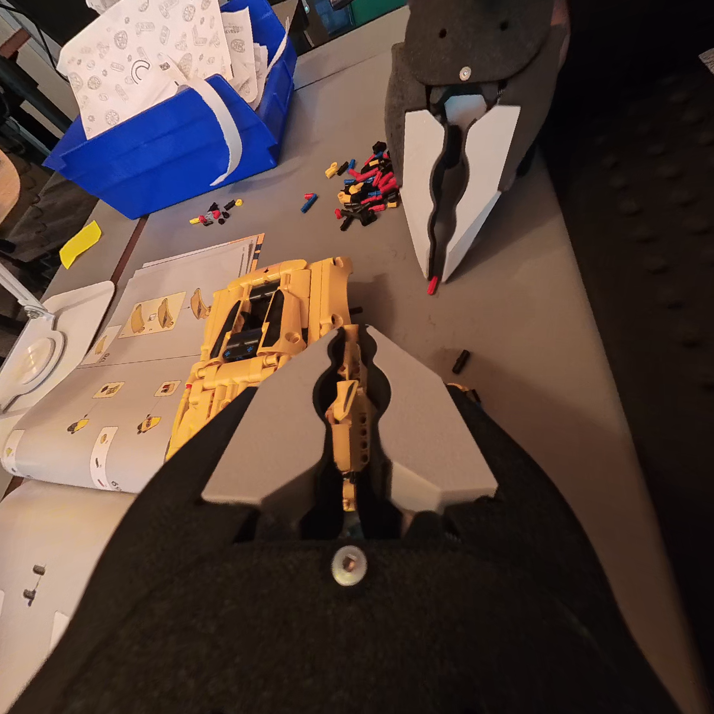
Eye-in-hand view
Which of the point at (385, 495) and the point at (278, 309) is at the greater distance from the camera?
the point at (278, 309)
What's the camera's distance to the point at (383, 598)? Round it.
5 centimetres
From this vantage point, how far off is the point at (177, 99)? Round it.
30 centimetres
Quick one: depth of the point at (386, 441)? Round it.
8 centimetres
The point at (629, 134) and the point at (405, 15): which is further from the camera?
the point at (405, 15)
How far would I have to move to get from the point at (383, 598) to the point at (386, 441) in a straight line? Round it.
3 centimetres
